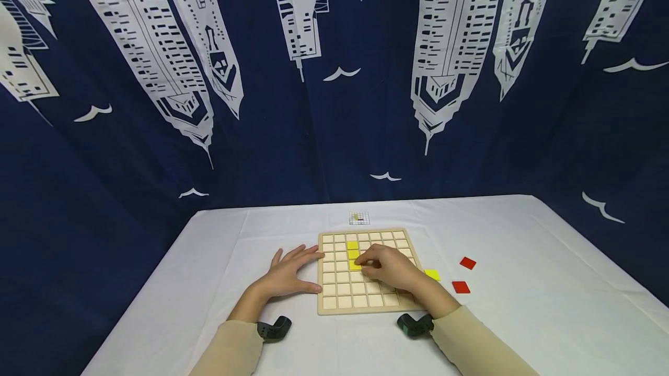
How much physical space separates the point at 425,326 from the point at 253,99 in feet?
1.855

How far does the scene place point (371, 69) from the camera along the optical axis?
510 millimetres

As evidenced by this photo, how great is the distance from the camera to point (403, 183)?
70.2cm

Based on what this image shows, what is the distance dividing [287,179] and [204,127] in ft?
0.809

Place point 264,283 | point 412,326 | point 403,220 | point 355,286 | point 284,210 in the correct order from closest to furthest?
point 412,326, point 264,283, point 355,286, point 403,220, point 284,210

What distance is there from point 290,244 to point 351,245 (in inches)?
5.95

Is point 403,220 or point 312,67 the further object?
point 403,220

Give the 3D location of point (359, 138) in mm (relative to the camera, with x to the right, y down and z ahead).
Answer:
(77, -138, 614)

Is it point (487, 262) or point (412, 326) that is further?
point (487, 262)

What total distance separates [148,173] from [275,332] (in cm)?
48.3

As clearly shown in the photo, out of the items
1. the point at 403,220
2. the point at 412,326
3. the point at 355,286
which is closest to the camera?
the point at 412,326

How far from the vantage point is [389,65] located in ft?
1.671

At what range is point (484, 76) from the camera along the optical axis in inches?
19.17

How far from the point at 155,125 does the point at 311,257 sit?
1.585 ft

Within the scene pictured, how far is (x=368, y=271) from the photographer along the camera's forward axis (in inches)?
19.54

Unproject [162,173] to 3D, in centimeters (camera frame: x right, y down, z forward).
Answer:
(-41.4, -4.2, 62.4)

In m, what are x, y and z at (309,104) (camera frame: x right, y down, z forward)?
(-0.041, -0.206, 0.548)

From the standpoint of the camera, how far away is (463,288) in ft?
1.600

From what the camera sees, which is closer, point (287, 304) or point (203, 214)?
point (287, 304)

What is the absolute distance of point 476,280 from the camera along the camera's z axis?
0.499 metres

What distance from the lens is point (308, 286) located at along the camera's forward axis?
49.3 centimetres

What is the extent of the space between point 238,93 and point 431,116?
422 mm

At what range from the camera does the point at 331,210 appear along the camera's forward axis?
28.48 inches
